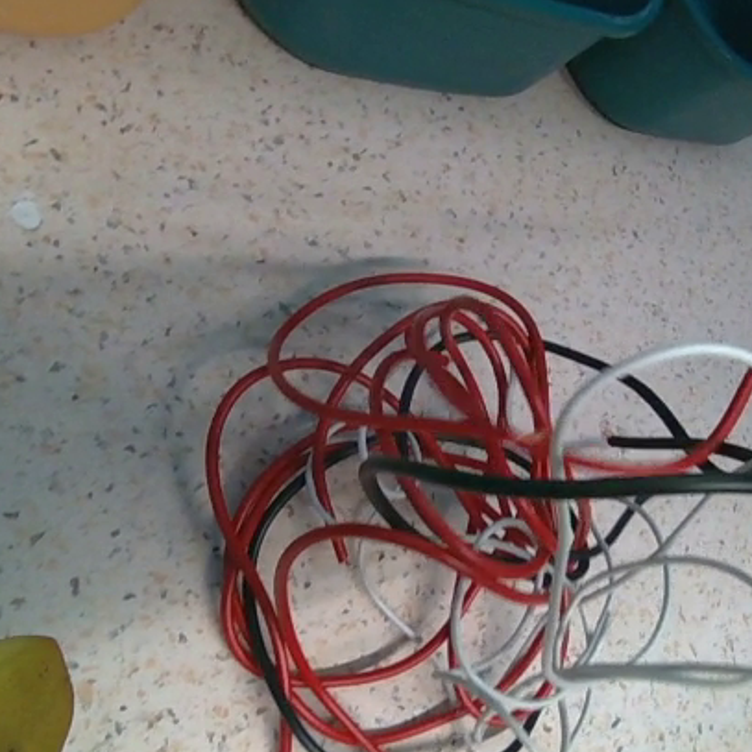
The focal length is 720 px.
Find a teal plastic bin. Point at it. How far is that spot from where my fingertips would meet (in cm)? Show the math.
Where the fingertips would meet: at (421, 680), depth ~ 9.3 cm
Teal plastic bin: at (462, 34), depth ~ 22.6 cm
Ahead = object depth - fingertip depth = 22.6 - 9.3 = 13.3 cm
Right of the fingertips ~ 1.5 cm
Down from the fingertips ~ -15.5 cm
Distance = sqrt(ahead**2 + right**2 + down**2) = sqrt(13.3**2 + 1.5**2 + (-15.5)**2) = 20.5 cm
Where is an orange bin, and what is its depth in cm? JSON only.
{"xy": [12, 2], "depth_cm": 17.0}
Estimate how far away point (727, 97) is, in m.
0.309
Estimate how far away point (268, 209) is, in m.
0.223
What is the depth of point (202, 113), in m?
0.217
